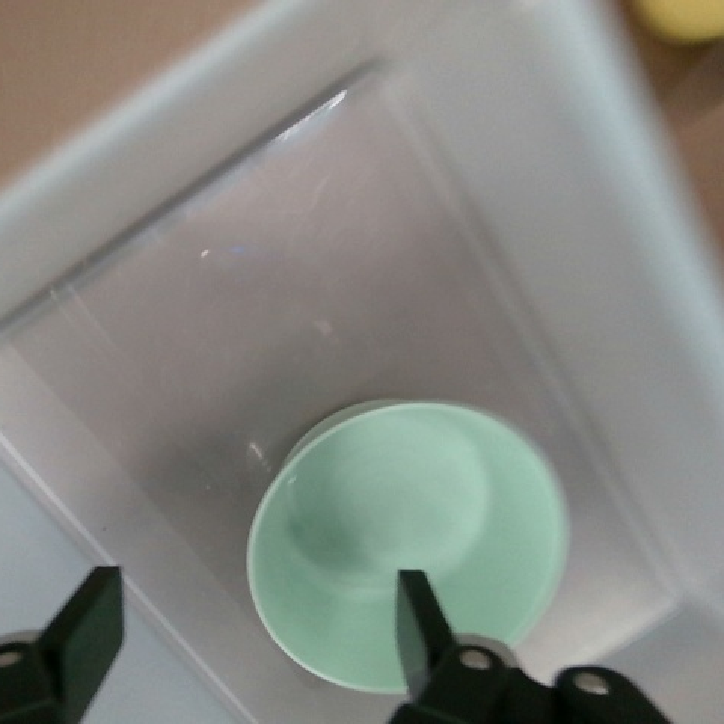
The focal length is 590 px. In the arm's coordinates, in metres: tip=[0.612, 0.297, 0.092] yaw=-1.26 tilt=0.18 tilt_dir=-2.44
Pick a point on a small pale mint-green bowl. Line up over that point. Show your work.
Small pale mint-green bowl: pixel (391, 486)
Going straight down, the gripper lands at: (258, 457)
Gap right in the image: about 0.058 m
Gap up in the image: about -0.015 m
Image right, in the arm's axes = (cos(yaw), sin(yaw)) = (cos(-1.26), sin(-1.26)) = (0.306, -0.952)
Image up, in the arm's axes = (-sin(yaw), cos(yaw)) = (0.952, 0.306)
Move = gap right * image right + gap up * image up = 0.058 * (0.306, -0.952) + (-0.015) * (0.952, 0.306) = (0.003, -0.060) m
Target = tip + move = (0.612, 0.297) + (0.003, -0.060) = (0.615, 0.237) m
Length of the move = sqrt(0.003^2 + (-0.060)^2) = 0.060 m
Already lined up (within 0.02 m)? 0.060 >= 0.02, so no
